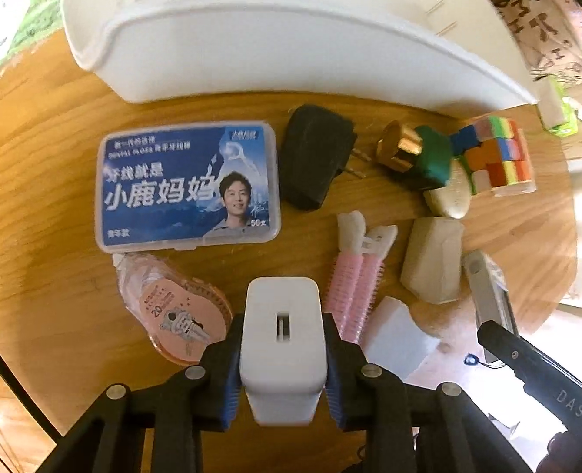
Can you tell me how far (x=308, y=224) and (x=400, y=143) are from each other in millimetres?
83

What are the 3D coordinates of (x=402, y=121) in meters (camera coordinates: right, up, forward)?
(0.091, 0.094, 0.191)

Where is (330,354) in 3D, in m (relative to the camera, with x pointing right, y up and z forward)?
(0.015, -0.043, 0.090)

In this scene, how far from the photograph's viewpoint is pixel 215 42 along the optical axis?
0.090 metres

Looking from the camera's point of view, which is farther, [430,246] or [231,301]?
[430,246]

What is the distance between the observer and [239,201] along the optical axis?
0.125 metres

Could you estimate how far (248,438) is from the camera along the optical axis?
0.513 ft

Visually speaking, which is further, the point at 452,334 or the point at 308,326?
the point at 452,334

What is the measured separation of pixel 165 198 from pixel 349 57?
0.384ft

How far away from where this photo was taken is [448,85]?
0.135 meters

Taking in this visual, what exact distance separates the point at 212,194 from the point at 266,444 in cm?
18.5

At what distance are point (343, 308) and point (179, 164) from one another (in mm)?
124

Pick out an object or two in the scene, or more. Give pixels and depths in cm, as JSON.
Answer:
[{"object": "black plug adapter", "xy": [316, 162], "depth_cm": 15.0}, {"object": "white bin", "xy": [281, 49], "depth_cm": 10.4}, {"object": "blue floss box", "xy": [187, 188], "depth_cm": 11.9}, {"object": "pink hair rollers", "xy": [355, 284], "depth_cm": 16.2}, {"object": "white charger block", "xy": [281, 345], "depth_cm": 9.4}]

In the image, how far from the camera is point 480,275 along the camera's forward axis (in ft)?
0.573

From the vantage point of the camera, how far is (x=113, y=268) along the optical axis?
0.449ft

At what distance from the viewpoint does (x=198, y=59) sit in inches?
3.98

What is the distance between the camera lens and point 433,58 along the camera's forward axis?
0.105 metres
